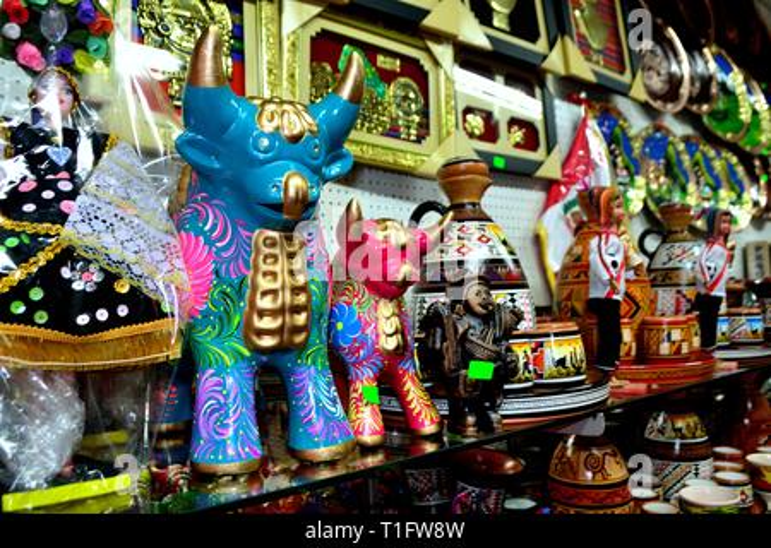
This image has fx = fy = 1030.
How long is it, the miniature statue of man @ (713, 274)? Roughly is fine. 17 centimetres
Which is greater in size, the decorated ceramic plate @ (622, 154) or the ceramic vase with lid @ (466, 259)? the ceramic vase with lid
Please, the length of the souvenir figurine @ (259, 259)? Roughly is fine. 33 centimetres
